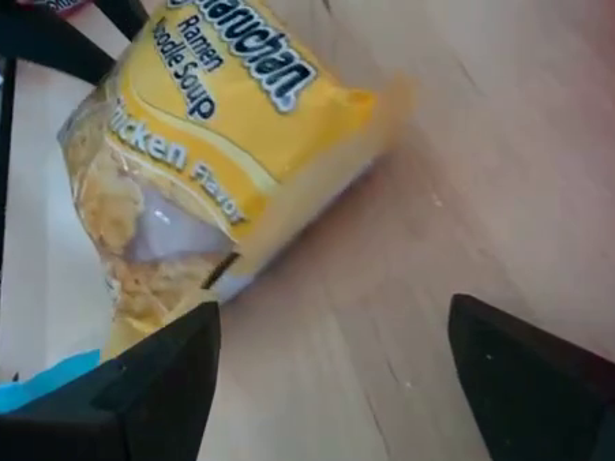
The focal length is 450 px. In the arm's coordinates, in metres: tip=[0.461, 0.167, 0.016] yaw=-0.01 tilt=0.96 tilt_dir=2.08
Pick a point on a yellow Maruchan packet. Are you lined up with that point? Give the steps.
Yellow Maruchan packet: pixel (221, 137)
Going straight down, the gripper lands at: (365, 335)
Error right in the picture ≈ -0.017 m
Error up in the picture ≈ 0.047 m
Picture right, in the arm's axes = (cos(yaw), sin(yaw)) = (cos(-0.01), sin(-0.01)) = (1.000, -0.010)
Picture up, in the arm's axes = (-sin(yaw), cos(yaw)) = (0.010, 1.000)
Move = error right × picture right + error up × picture up = -0.017 × (1.000, -0.010) + 0.047 × (0.010, 1.000) = (-0.017, 0.047) m
Target = tip + move = (0.461, 0.167) + (-0.017, 0.047) = (0.444, 0.214) m
Distance to move = √((-0.017)² + 0.047²) = 0.050 m
Lined up (within 0.02 m)? 0.050 ≥ 0.02, so no
